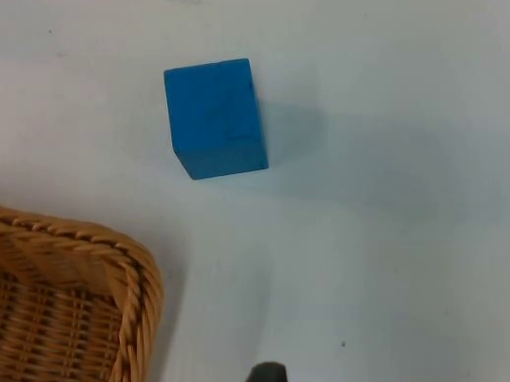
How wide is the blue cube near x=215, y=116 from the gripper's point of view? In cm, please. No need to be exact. 5
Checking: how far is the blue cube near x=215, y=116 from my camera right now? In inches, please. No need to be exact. 13
